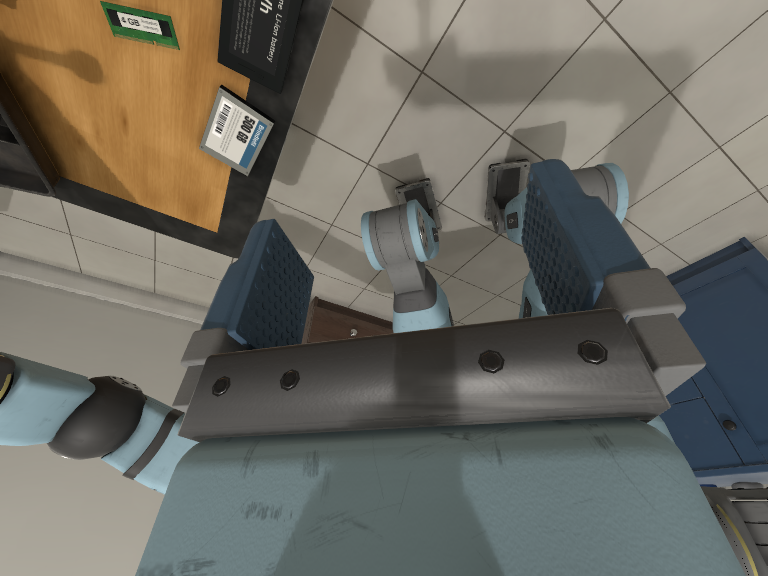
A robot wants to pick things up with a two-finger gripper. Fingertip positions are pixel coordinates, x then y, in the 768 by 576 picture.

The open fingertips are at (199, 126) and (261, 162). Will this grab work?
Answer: Yes

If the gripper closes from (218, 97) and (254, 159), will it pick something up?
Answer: No

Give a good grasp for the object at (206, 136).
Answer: [[201, 112], [268, 153]]

